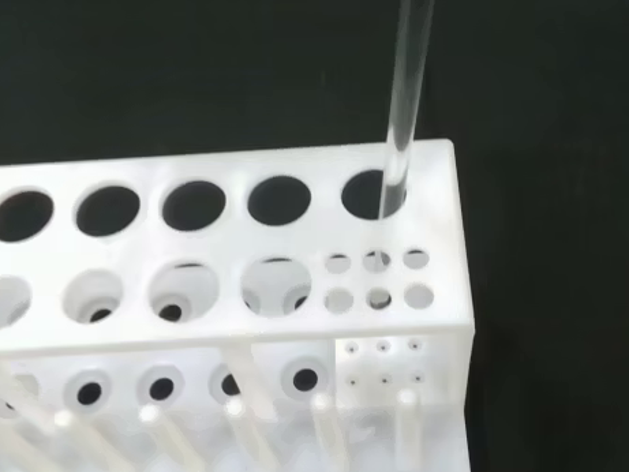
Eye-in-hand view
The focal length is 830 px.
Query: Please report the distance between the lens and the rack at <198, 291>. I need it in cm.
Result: 35.5 centimetres
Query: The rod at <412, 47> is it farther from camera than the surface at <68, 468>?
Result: no
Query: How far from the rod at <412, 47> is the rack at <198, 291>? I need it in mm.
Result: 176 millimetres
